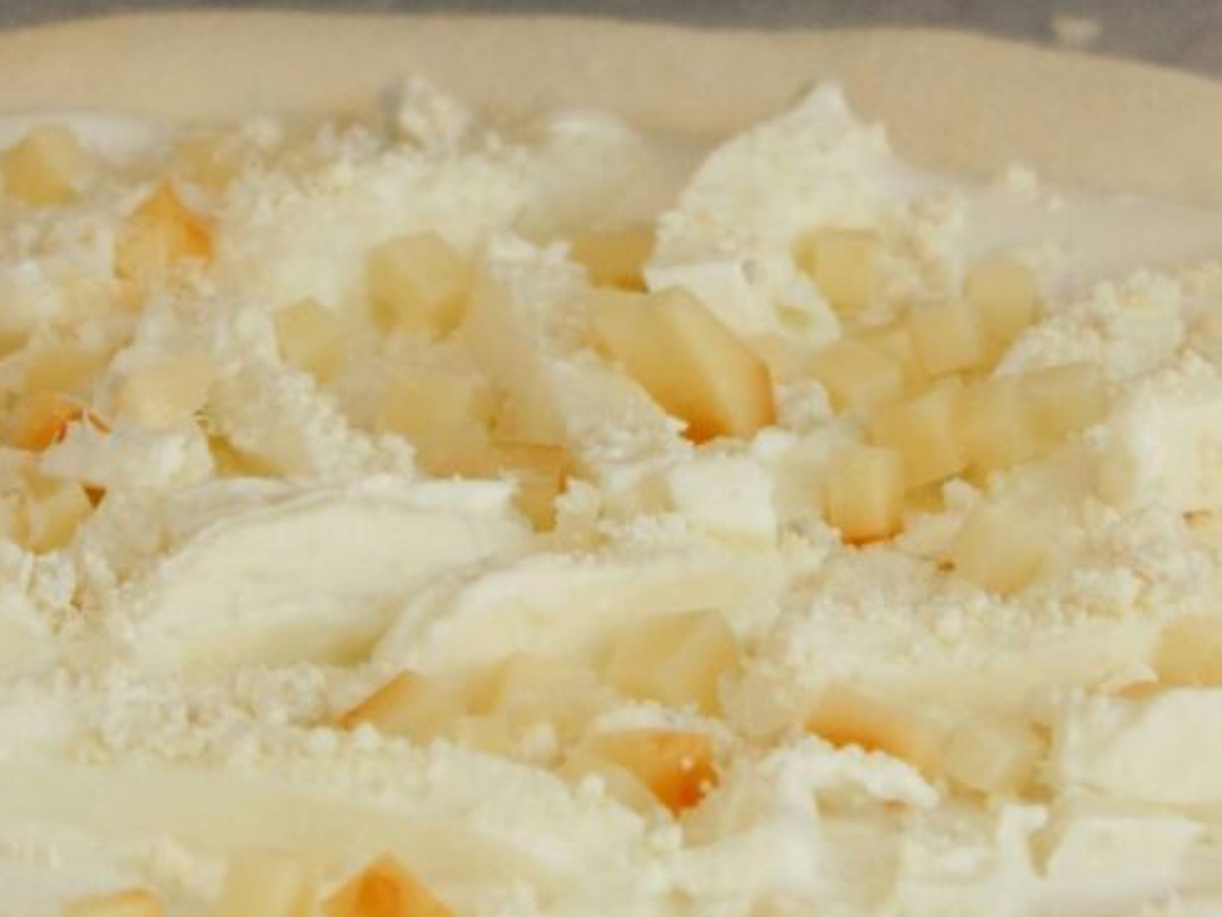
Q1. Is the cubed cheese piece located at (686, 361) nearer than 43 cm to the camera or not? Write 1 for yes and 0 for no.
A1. 0

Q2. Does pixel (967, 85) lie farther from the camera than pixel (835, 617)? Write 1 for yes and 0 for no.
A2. 1

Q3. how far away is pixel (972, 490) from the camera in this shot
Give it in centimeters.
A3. 60.3 cm

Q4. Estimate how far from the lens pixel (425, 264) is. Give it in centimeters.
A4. 65.0 cm

